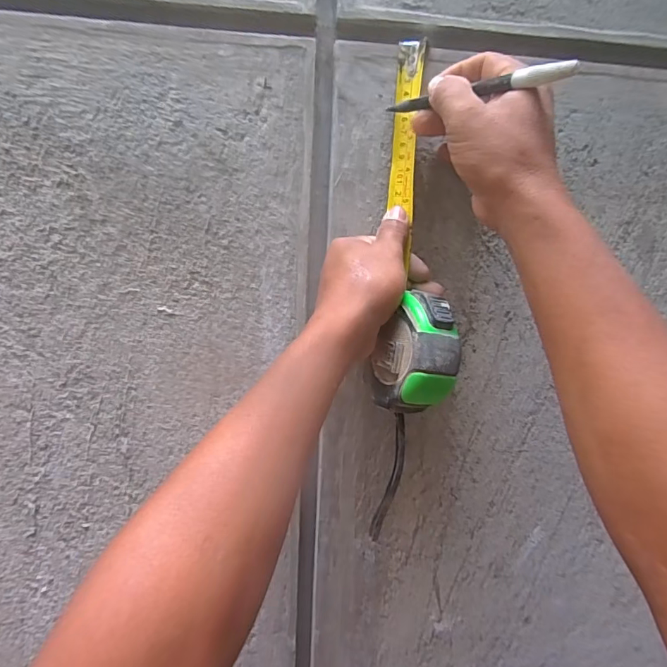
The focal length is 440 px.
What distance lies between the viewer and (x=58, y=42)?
0.34 m

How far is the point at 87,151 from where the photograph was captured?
351 millimetres

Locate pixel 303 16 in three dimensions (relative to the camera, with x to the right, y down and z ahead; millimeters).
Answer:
(-24, -251, 349)

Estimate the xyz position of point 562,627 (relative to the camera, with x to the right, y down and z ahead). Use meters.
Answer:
(0.246, 0.317, 0.475)

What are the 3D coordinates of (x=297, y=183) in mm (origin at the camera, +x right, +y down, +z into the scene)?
(-30, -125, 368)

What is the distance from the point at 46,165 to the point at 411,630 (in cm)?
54.7

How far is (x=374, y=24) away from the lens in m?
0.35

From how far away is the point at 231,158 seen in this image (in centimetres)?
36.1

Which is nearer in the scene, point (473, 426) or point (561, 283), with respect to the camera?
point (561, 283)

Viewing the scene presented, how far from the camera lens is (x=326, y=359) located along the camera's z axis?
273 mm

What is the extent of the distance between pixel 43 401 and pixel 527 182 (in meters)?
0.41

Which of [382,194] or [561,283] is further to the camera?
[382,194]

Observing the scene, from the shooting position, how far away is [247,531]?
0.21 metres

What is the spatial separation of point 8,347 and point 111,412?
97mm

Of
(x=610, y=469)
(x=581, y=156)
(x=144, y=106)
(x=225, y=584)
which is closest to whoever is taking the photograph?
(x=225, y=584)

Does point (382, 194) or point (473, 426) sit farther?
point (473, 426)

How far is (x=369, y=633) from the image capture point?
1.471 feet

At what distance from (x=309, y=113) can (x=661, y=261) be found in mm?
346

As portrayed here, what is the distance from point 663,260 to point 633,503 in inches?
11.43

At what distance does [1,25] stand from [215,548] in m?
0.40

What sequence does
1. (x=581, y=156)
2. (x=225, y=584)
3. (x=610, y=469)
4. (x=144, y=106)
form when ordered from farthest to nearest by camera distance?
(x=581, y=156) > (x=144, y=106) > (x=610, y=469) > (x=225, y=584)

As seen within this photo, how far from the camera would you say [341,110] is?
1.185 feet

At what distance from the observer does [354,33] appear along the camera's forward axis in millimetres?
357
